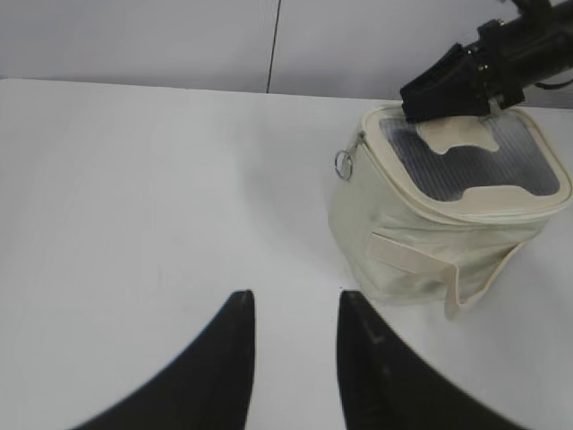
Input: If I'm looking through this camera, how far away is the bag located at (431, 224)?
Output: In this image, the depth of the bag located at (431, 224) is roughly 36.2 cm.
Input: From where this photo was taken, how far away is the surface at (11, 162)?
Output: Judging by eye, the surface at (11, 162) is 52.8 cm from the camera.
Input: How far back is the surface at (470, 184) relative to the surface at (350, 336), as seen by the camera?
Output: Behind the surface at (350, 336), at a greater camera distance, sits the surface at (470, 184), by 27.9 cm.
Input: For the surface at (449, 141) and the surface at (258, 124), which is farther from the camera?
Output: Depth comparison of the surface at (449, 141) and the surface at (258, 124): the farther is the surface at (258, 124).
